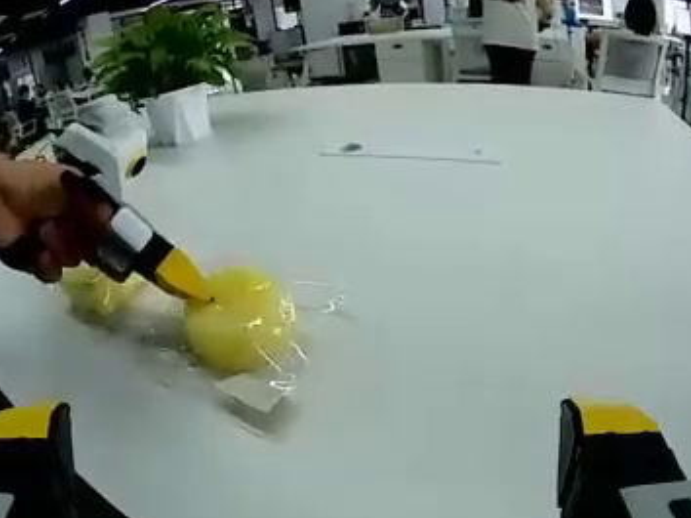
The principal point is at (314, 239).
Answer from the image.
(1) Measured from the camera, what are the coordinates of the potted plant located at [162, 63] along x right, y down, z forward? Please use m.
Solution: (-0.316, -0.342, 0.769)
